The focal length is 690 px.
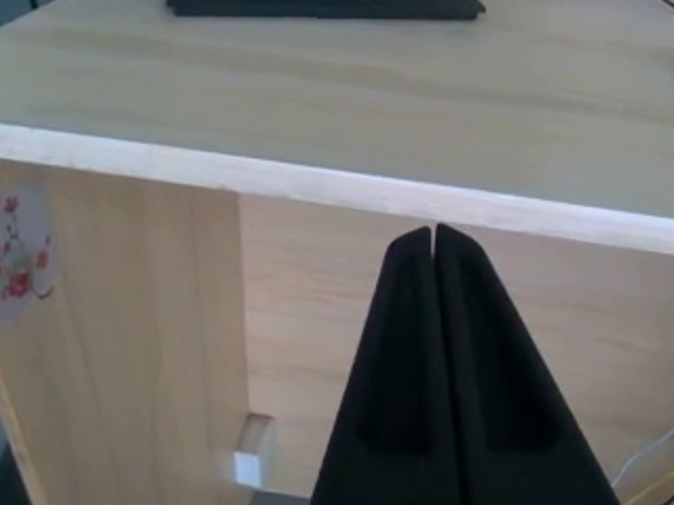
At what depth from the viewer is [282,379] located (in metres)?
1.024

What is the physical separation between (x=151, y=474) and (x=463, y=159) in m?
0.549

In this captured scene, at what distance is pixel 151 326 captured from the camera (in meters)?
0.652

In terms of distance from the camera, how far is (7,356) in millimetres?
451

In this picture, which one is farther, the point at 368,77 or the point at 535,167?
the point at 368,77

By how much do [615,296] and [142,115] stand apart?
27.42 inches

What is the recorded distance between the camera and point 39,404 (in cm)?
49.3

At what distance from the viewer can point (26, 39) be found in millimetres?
415

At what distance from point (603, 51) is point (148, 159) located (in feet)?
1.033

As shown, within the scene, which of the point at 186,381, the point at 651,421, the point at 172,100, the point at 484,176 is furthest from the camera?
the point at 651,421

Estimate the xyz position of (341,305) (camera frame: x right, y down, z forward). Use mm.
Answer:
(2, 75, 925)

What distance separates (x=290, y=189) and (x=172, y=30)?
193 mm

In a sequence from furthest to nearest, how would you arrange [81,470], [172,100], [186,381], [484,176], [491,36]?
[186,381]
[81,470]
[491,36]
[172,100]
[484,176]

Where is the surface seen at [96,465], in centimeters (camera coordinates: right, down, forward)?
(-20.8, 18.5, 59.0)

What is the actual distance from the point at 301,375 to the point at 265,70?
680mm

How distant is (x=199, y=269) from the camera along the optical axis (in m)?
0.756

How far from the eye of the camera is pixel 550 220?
11.53 inches

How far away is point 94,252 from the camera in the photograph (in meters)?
0.532

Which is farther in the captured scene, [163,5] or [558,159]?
[163,5]

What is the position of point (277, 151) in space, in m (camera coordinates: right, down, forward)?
(-0.028, -0.045, 0.315)

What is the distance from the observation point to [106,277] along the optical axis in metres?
0.557

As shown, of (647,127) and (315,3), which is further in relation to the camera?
(315,3)

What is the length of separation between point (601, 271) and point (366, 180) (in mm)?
625
